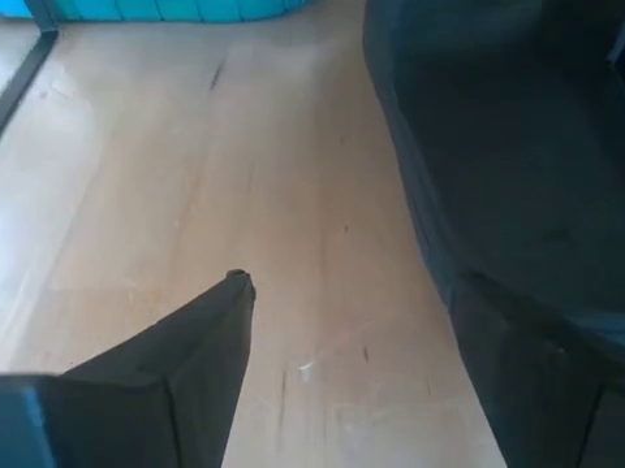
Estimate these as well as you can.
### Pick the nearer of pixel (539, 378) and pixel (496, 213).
pixel (539, 378)

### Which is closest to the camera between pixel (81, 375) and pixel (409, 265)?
pixel (81, 375)

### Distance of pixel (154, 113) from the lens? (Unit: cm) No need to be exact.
about 21 cm

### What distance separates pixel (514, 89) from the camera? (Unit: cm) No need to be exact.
about 19 cm

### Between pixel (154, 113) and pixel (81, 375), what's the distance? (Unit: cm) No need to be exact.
about 18 cm

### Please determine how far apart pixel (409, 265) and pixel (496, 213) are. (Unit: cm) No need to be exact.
about 4 cm

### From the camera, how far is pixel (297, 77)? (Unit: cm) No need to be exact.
about 23 cm

